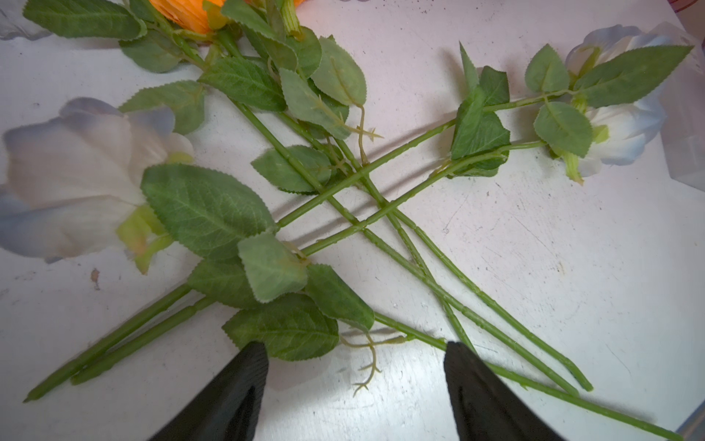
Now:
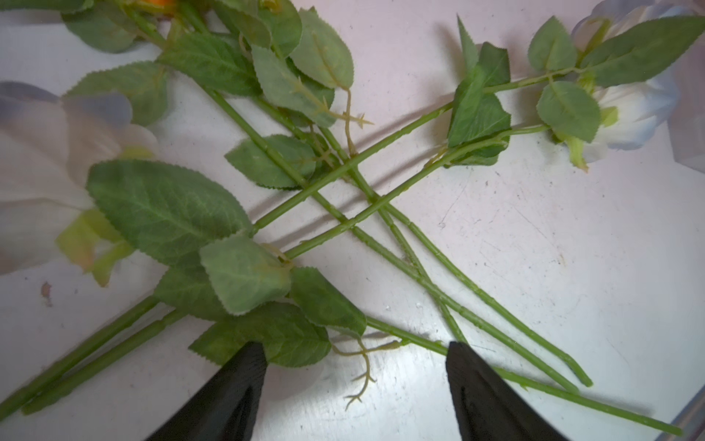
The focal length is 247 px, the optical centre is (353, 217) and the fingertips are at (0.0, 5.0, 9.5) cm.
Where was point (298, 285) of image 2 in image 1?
[313, 280]
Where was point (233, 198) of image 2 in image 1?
[260, 200]
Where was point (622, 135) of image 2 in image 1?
[613, 151]
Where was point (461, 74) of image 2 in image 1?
[463, 94]
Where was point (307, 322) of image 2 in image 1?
[320, 314]
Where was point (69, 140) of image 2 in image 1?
[132, 147]
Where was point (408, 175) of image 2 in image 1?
[414, 184]
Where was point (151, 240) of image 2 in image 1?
[189, 234]
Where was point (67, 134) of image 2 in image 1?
[130, 142]
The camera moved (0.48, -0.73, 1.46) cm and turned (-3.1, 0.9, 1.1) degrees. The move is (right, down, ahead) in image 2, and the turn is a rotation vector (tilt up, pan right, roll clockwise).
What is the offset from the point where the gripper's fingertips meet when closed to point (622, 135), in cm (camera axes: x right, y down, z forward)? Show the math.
In image 1: (613, 151)
Lens distortion: small
Without the rotation = (613, 151) rotated by (3.1, -0.9, -1.1) degrees = (608, 133)
Parallax in x = 608 - 622 = -14 px
Pixels from centre = 608 - 353 = 255 px
Depth = (focal length * move right - pixels from centre * move ahead) / parallax = (247 * 0.48 - 255 * 1.46) / (-14) = (118.56 - 372.3) / (-14) = -253.74 / (-14) = 18.1 cm
Right of the camera: about 19.8 cm
Down from the camera: about -5.6 cm
Offset = (right, down, depth) - fingertips = (19.8, -5.6, 18.1) - (0.0, 5.0, 9.5) = (19.8, -10.6, 8.6) cm
Would closing now pinch that exact spot? no
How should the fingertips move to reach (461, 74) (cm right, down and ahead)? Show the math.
In image 1: (463, 94)
Lens distortion: small
Without the rotation = (463, 94) rotated by (3.1, -0.9, -1.1) degrees = (459, 76)
Parallax in x = 459 - 461 = -2 px, too small to triangulate
Depth: about 20.9 cm
Right of the camera: about 9.2 cm
Down from the camera: about -11.3 cm
Offset = (right, down, depth) - fingertips = (9.2, -11.3, 20.9) - (0.0, 5.0, 9.5) = (9.2, -16.3, 11.4) cm
Would closing now pinch that exact spot? no
